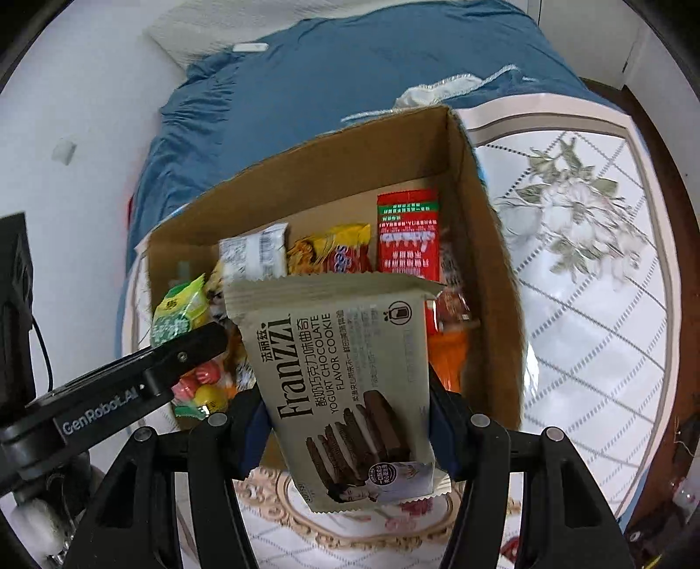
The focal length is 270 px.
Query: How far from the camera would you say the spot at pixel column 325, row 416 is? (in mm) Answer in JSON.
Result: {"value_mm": 87}
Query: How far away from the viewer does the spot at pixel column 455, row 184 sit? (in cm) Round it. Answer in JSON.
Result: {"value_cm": 21}
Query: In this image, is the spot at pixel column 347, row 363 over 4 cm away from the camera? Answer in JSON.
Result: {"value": true}
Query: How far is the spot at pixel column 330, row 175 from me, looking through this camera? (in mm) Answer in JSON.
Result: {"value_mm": 217}
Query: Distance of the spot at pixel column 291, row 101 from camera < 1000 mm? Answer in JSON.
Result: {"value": true}
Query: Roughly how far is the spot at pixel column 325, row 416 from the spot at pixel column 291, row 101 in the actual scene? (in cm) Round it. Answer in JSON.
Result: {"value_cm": 80}
